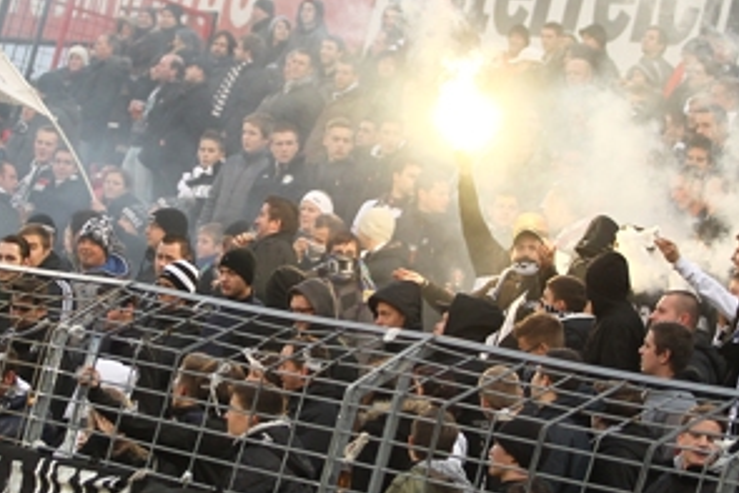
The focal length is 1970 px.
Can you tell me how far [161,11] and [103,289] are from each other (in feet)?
37.0

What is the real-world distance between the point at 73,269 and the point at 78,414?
5750 mm

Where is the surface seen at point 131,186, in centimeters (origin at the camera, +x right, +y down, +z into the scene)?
(-212, -53, 1749)

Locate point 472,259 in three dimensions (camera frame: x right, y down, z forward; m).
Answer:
(0.62, 0.07, 11.89)

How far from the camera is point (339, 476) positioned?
647 cm

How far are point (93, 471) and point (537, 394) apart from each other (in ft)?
5.13

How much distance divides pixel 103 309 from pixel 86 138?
36.7ft

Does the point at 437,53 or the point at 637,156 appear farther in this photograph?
the point at 437,53

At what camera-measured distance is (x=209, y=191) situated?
51.4 feet

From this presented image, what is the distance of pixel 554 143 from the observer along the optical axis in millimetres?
13560

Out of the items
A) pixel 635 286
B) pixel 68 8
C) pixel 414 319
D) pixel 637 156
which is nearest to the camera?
pixel 414 319

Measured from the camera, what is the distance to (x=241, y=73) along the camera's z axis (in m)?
17.0

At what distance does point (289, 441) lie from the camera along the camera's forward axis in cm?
654

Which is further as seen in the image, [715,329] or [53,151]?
[53,151]

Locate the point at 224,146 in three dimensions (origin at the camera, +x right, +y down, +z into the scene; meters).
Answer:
(-1.22, -0.84, 16.57)

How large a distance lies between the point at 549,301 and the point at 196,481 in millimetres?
3017

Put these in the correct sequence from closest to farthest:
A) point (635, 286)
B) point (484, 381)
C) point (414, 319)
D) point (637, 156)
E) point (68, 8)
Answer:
1. point (484, 381)
2. point (414, 319)
3. point (635, 286)
4. point (637, 156)
5. point (68, 8)

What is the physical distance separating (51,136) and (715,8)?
19.7 ft

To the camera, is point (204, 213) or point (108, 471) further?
point (204, 213)

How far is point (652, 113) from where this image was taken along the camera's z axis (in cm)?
1333

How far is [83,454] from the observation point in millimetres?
7220

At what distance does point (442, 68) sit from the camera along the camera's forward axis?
15.5m

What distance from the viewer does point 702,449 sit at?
5547 mm
